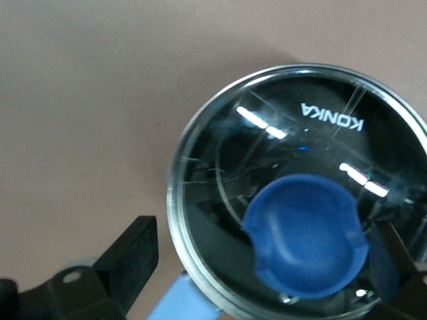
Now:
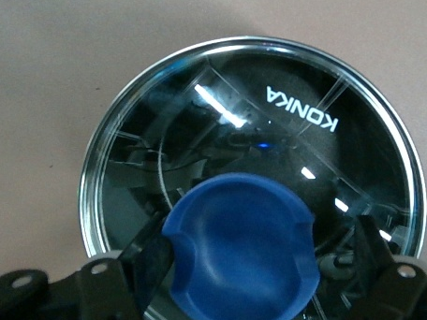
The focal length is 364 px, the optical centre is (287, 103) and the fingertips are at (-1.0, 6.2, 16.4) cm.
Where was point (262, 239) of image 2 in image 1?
[319, 223]
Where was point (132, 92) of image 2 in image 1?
[194, 124]
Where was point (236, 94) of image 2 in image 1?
[278, 113]
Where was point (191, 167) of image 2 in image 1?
[248, 177]
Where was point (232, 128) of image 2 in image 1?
[278, 140]
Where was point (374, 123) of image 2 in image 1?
[395, 119]
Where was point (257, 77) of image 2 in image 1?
[292, 95]
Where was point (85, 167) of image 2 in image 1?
[168, 190]
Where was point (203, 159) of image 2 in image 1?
[258, 170]
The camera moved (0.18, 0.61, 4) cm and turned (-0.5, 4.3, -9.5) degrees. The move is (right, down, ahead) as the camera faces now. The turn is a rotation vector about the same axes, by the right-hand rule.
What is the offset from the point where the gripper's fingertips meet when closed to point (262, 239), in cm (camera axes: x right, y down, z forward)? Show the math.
Match in image 1: (319, 223)
Lens distortion: small
Corrected for the turn = (319, 223) rotated by (0.5, -4.3, 9.5) degrees = (272, 221)
Parallax in y = 221 − 239 = -18 px
Pixels from centre = 221 − 103 = 118 px
Depth = (focal length × move down − pixels from centre × move ahead) ÷ parallax = (364 × 0.61 − 118 × 4) ÷ (-18) = (222.04 − 472) ÷ (-18) = -249.96 ÷ (-18) = 13.9 cm
Right of the camera = (x − centre x) × depth ÷ focal length = (262 − 287) × 13.9 ÷ 364 = -1.0 cm
Down from the camera = (y − centre y) × depth ÷ focal length = (239 − 103) × 13.9 ÷ 364 = 5.2 cm
From the fingertips = (right, down, depth) − fingertips = (-1.0, 5.2, 13.9) − (-1.0, 6.2, 16.4) = (0.0, -1.0, -2.5) cm
Between the fingers? maybe
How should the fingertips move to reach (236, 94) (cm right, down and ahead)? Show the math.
Match in image 1: (278, 113)
Lens distortion: small
Corrected for the turn = (278, 113) rotated by (0.5, -4.3, 9.5) degrees = (249, 106)
Parallax in x = 249 − 236 = 13 px
Pixels from centre = 249 − 287 = -38 px
Depth = (focal length × move right − pixels from centre × move ahead) ÷ parallax = (364 × 0.18 − (-38) × 4) ÷ 13 = (65.52 − (-152)) ÷ 13 = 217.52 ÷ 13 = 16.7 cm
Right of the camera = (x − centre x) × depth ÷ focal length = (236 − 287) × 16.7 ÷ 364 = -2.3 cm
Down from the camera = (y − centre y) × depth ÷ focal length = (94 − 103) × 16.7 ÷ 364 = -0.4 cm
From the fingertips = (right, down, depth) − fingertips = (-2.3, -0.4, 16.7) − (-1.0, 6.2, 16.4) = (-1.3, -6.6, 0.3) cm
Between the fingers? no
